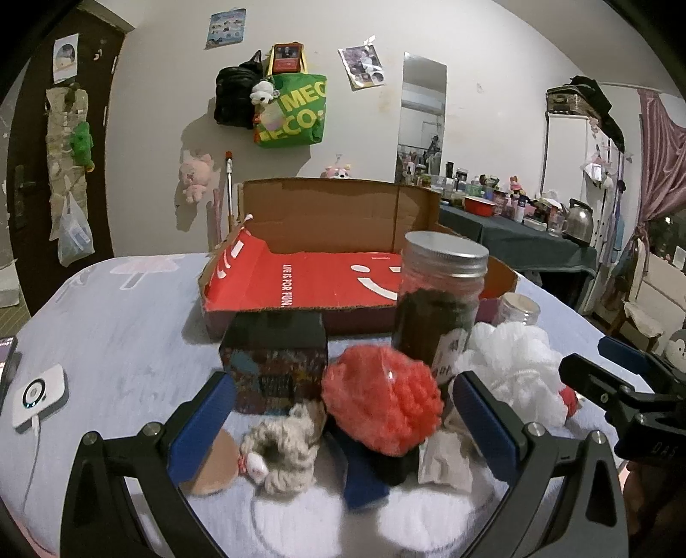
- the point at column 246, row 352 z-depth: 6 inches
- the point at column 381, row 326 camera distance: 10 inches
- closest between the point at column 363, row 136 and the point at column 313, row 179: the point at column 313, row 179
- foreground pick, the point at column 425, row 289 vs the point at column 498, row 443: the point at column 498, row 443
- the point at column 529, row 385 observed depth: 5 inches
- est. distance the point at column 425, row 289 to the point at column 313, row 179: 14 inches
